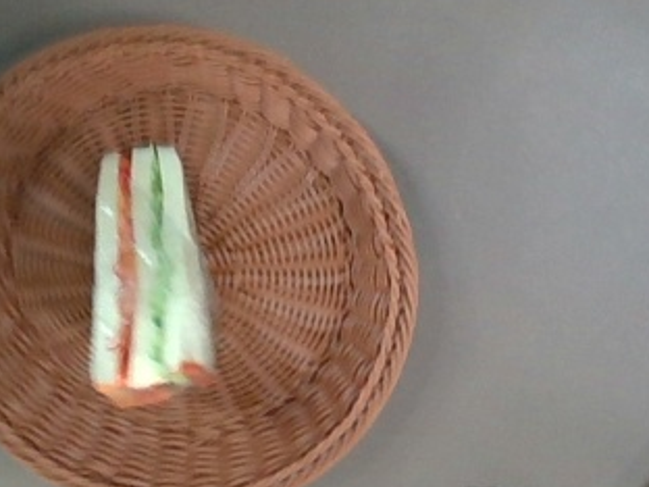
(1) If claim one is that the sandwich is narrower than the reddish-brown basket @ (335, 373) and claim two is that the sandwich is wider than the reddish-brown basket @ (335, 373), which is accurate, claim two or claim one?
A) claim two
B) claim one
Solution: B
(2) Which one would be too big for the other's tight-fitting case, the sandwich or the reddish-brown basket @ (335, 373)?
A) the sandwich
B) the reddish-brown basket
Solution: B
